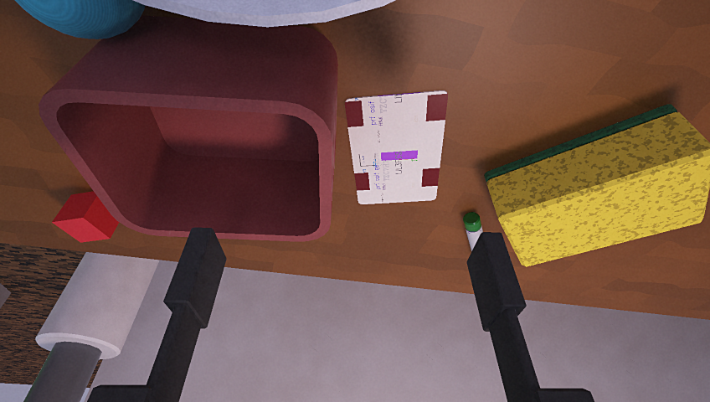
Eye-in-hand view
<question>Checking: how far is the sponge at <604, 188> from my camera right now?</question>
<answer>~18.0 cm</answer>
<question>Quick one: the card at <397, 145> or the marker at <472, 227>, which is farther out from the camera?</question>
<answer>the marker</answer>
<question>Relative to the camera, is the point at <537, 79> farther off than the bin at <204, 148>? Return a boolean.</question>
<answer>false</answer>
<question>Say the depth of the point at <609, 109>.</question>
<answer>~18.9 cm</answer>
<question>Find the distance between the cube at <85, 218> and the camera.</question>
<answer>~22.7 cm</answer>
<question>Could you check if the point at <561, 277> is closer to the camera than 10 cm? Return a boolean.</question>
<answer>false</answer>
